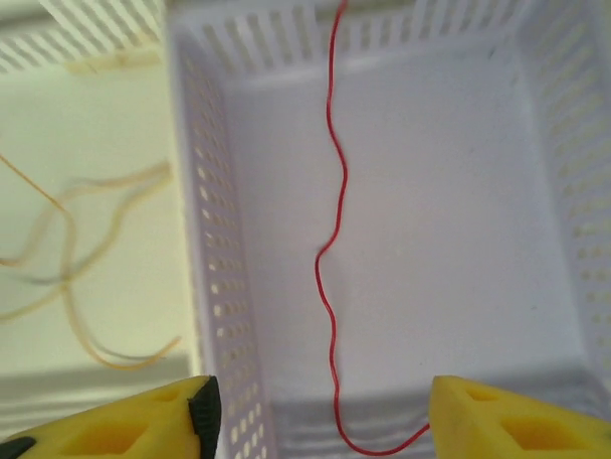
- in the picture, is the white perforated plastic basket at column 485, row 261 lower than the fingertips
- No.
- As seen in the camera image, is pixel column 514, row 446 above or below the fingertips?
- Pixel column 514, row 446 appears below the fingertips in the camera image.
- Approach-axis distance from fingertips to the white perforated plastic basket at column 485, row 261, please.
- Roughly 18.7 centimeters ahead of the tips.
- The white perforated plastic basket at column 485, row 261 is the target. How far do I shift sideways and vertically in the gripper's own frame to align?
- Move 12.1 centimeters to the right and 6.4 centimeters down.
